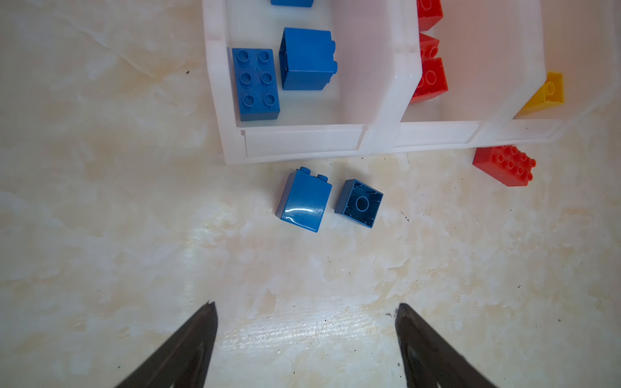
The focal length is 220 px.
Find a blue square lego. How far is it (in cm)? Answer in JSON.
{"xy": [302, 204], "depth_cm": 16.7}
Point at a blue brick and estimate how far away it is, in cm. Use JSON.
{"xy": [309, 66], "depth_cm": 16.7}
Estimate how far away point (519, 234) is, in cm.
26.9
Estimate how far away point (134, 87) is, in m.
0.166
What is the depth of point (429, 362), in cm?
7.0
